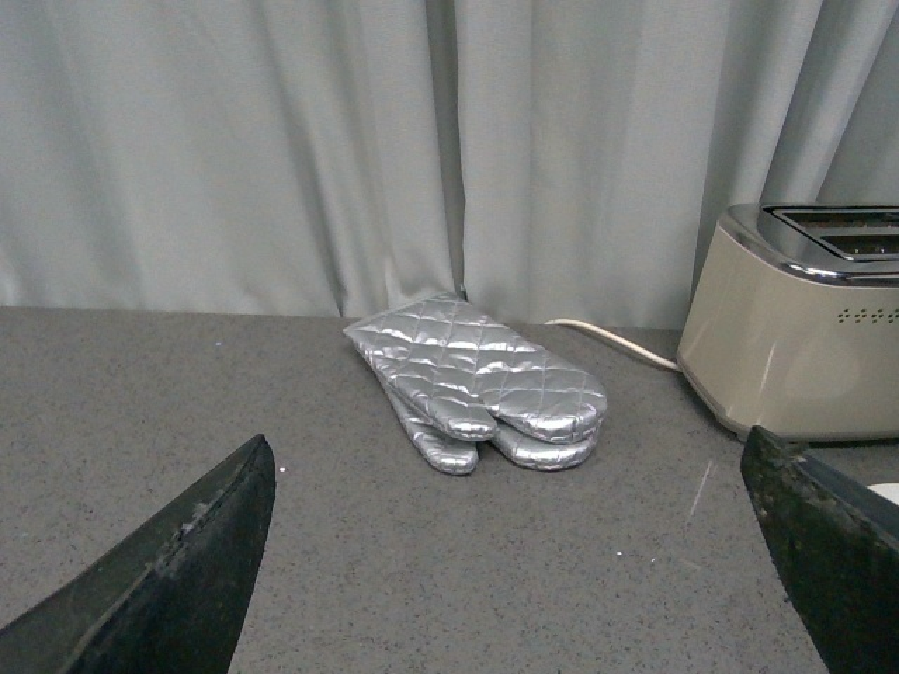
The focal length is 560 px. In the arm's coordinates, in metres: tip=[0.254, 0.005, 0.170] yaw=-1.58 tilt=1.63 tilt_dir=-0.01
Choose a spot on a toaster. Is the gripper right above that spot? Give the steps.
Toaster: at (792, 337)
Where the gripper would land: below the picture
Gap right in the picture ≈ 0.271 m
Gap up in the picture ≈ 0.322 m
Picture right, in the arm's axes = (cos(yaw), sin(yaw)) = (cos(-1.58), sin(-1.58)) = (-0.009, -1.000)
Picture up, in the arm's axes = (-sin(yaw), cos(yaw)) = (1.000, -0.009)
Move = gap right * picture right + gap up * picture up = 0.271 * (-0.009, -1.000) + 0.322 * (1.000, -0.009) = (0.320, -0.274) m
Goal = tip + move = (0.254, 0.005) + (0.320, -0.274) = (0.574, -0.269) m
Distance to move = sqrt(0.320^2 + (-0.274)^2) = 0.421 m
Lined up (within 0.02 m)? 0.421 >= 0.02, so no
